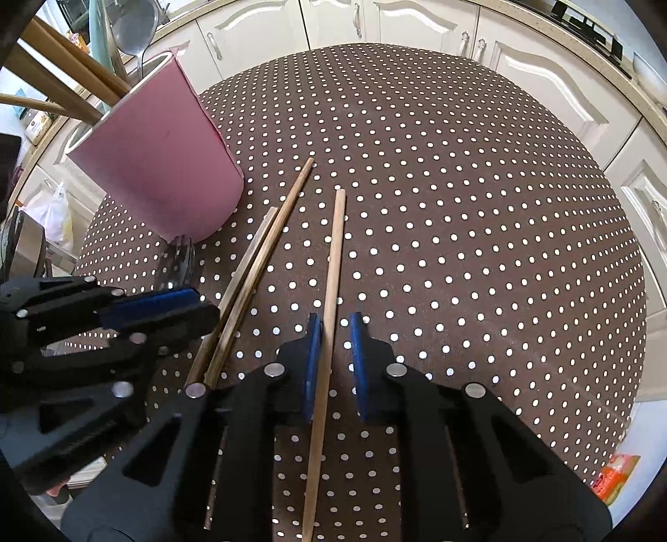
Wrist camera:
far object pixel (x=309, y=152) vs pixel (x=191, y=293): Pixel (x=309, y=152).
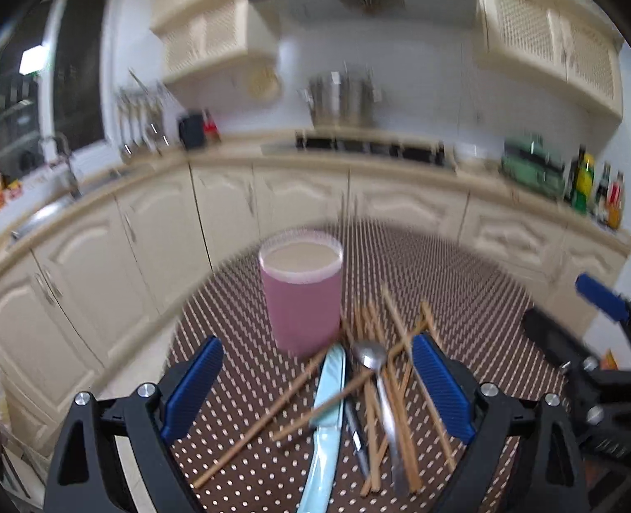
far object pixel (x=452, y=413) vs pixel (x=464, y=329): Pixel (x=464, y=329).
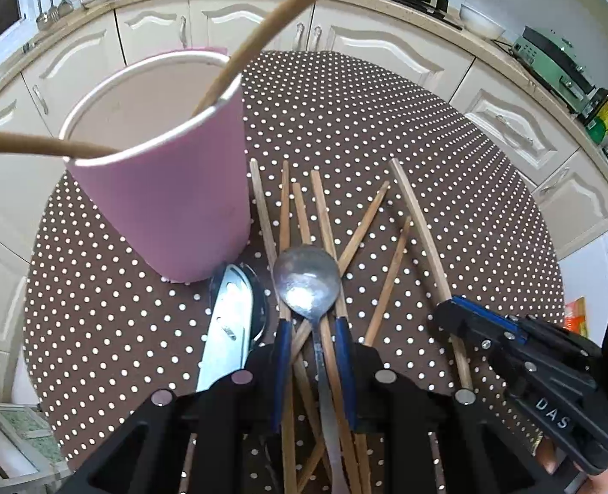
far object pixel (x=158, y=305) vs pixel (x=401, y=381): Pixel (x=158, y=305).
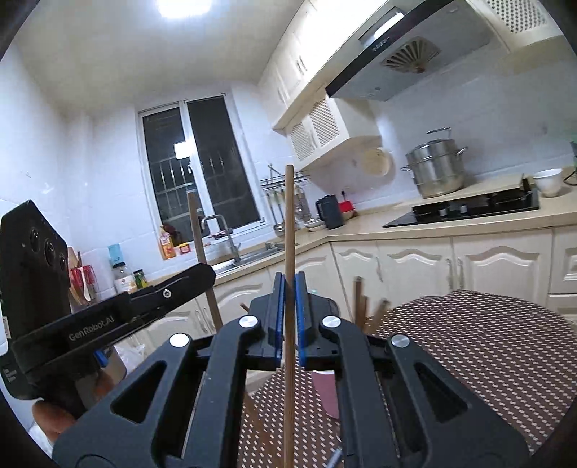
far object pixel (x=358, y=166) vs pixel (x=468, y=255): Pixel (x=358, y=166).
